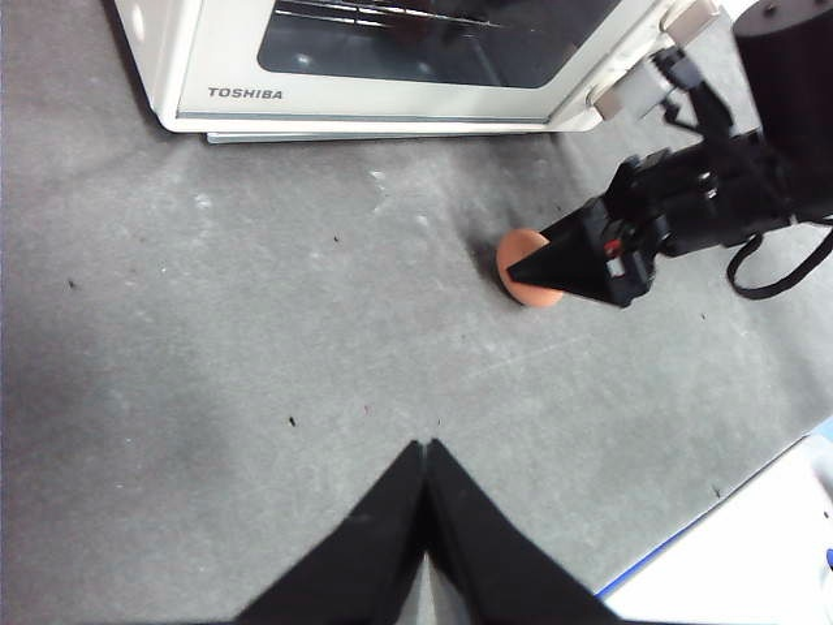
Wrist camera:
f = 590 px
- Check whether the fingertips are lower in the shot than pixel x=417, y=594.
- no
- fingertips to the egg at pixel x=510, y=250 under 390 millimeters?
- yes
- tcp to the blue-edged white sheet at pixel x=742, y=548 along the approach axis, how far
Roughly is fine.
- approx. 23 centimeters
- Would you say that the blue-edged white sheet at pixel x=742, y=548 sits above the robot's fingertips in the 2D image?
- no
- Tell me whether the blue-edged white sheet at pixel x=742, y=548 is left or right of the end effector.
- right
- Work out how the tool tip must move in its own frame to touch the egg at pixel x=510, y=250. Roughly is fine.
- right by 6 centimeters, down by 3 centimeters, forward by 30 centimeters
